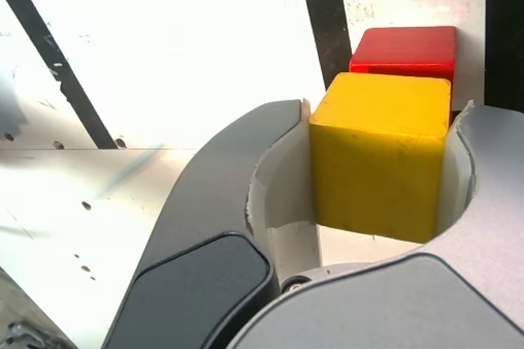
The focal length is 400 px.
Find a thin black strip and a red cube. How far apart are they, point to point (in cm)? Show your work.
Thin black strip: at (65, 72), depth ≈ 26.7 cm
Red cube: at (412, 52), depth ≈ 15.8 cm
Offset in the image plane ≈ 20.4 cm
Depth offset = 26.7 - 15.8 = 10.9 cm
Straight-line distance = sqrt(offset in the image plane^2 + depth offset^2) = sqrt(20.4^2 + 10.9^2) = 23.1 cm
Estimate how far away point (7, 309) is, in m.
2.74
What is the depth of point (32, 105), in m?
0.30
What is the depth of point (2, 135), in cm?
33.0
